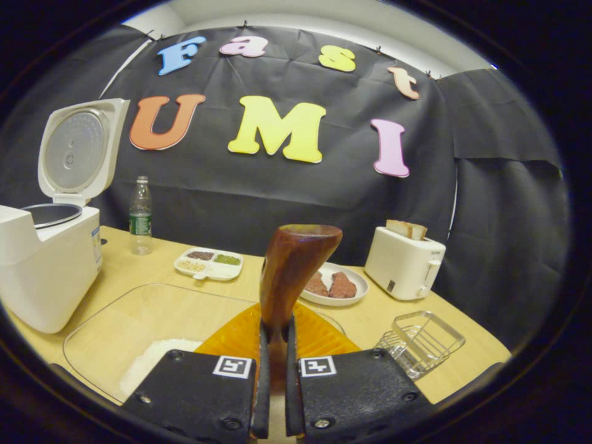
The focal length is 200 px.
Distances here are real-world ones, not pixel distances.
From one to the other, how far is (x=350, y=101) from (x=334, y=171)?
390 millimetres

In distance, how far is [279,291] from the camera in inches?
3.55

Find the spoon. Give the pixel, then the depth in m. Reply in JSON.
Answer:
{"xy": [290, 271], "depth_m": 0.085}

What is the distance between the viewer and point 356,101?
681mm

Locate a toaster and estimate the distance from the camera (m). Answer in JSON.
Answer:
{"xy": [403, 264], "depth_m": 0.399}

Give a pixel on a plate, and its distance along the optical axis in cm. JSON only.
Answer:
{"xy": [331, 301], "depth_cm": 35.2}

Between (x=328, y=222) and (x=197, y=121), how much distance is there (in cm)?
66.1

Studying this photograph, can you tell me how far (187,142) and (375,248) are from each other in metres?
0.754

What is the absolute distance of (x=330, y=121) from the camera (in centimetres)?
68.0

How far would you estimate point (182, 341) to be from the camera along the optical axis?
17.5cm

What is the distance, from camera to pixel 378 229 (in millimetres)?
535

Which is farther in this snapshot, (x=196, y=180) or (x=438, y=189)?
(x=438, y=189)

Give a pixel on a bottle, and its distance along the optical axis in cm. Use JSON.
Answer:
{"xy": [141, 215], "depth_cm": 37.1}

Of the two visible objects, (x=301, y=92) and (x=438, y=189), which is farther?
(x=438, y=189)

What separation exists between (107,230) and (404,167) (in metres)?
1.217

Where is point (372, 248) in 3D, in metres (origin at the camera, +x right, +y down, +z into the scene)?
(0.227, 0.085, 0.544)

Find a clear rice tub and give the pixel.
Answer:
(141, 320)

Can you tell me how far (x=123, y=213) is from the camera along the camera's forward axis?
54.4cm

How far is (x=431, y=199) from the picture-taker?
2.501 ft

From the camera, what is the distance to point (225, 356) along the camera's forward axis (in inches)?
2.44

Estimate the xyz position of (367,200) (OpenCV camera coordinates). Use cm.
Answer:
(27.7, -9.6, 72.5)

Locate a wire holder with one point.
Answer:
[422,342]

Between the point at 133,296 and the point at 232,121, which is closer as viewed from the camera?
the point at 133,296
